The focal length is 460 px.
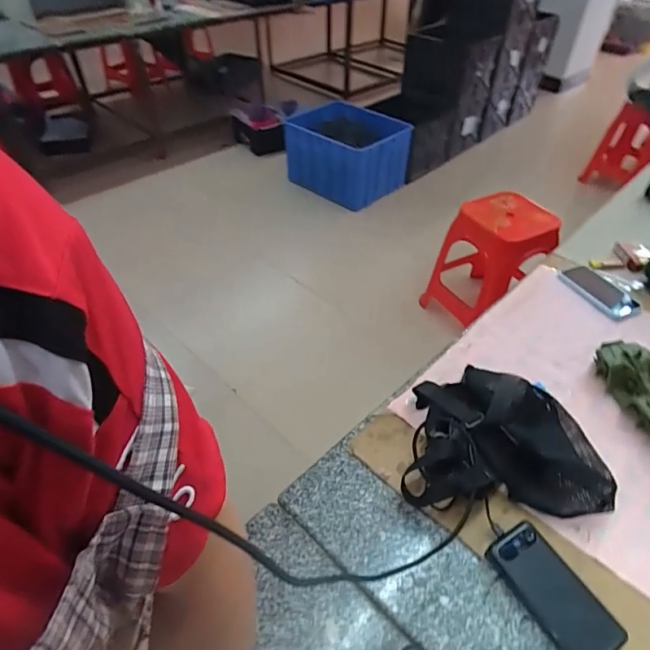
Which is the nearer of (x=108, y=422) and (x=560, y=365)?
(x=108, y=422)

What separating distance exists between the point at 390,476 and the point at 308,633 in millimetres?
227

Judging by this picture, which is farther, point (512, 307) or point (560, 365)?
point (512, 307)

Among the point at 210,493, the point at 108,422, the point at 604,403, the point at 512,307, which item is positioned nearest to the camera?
the point at 108,422

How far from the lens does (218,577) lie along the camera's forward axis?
29.0 cm

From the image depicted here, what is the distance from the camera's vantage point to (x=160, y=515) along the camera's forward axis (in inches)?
8.84

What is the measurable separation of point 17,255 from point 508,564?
603 mm

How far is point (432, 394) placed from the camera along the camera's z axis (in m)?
0.683

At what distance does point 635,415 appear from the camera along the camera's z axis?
71.1cm

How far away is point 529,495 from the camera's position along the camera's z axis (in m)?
0.616

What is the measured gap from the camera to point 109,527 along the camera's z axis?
0.706 ft

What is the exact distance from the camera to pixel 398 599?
1.779ft

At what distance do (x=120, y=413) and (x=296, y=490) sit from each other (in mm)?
486

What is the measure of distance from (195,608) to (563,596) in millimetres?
465

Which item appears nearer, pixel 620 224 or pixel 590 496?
pixel 590 496

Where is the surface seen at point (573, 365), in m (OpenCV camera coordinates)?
(0.466, 0.077, 0.836)

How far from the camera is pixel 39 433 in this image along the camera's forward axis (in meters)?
0.165

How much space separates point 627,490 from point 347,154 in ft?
7.926

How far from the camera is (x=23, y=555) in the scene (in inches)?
7.42

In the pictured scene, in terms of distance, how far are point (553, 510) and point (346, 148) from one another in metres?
2.476

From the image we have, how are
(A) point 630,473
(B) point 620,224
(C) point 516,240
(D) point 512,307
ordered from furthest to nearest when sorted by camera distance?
(C) point 516,240, (B) point 620,224, (D) point 512,307, (A) point 630,473

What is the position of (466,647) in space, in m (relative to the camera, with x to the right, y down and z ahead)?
(0.164, 0.372, 0.507)

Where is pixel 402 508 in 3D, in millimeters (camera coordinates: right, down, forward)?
(109, 258, 629)
